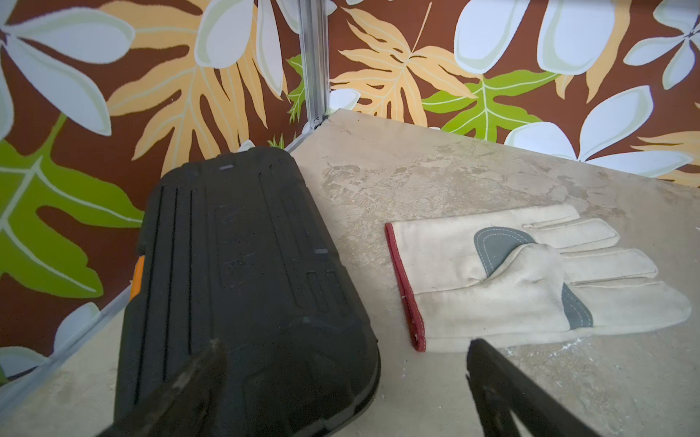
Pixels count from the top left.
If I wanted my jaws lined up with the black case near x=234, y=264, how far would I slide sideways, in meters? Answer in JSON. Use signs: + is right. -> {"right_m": -0.079}
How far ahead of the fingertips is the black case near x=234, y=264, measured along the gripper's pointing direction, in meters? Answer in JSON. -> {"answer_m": 0.075}
